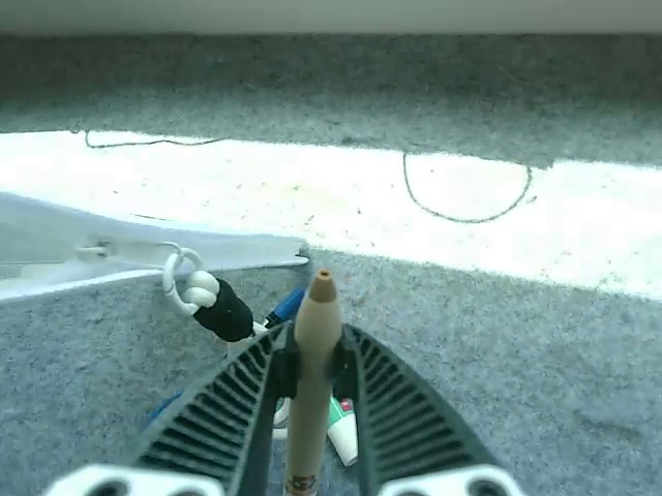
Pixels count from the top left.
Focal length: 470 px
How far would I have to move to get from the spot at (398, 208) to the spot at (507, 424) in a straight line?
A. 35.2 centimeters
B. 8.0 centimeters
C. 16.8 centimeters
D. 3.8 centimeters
C
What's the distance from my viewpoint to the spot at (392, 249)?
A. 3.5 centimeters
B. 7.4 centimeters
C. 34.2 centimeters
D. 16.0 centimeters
C
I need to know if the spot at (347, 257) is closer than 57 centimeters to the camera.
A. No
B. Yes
B
